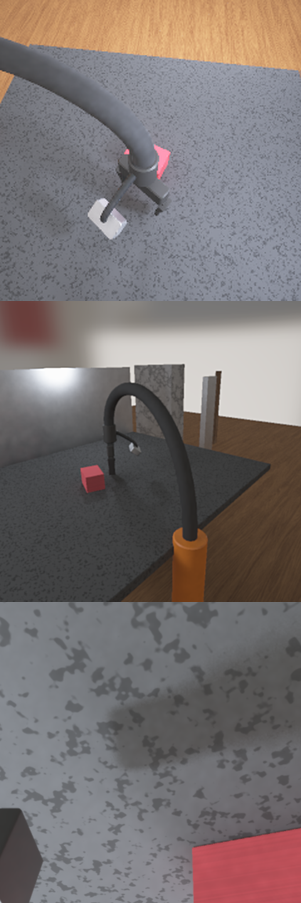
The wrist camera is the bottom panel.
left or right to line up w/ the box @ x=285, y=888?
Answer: right
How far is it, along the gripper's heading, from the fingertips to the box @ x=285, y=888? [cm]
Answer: approx. 0.9 cm
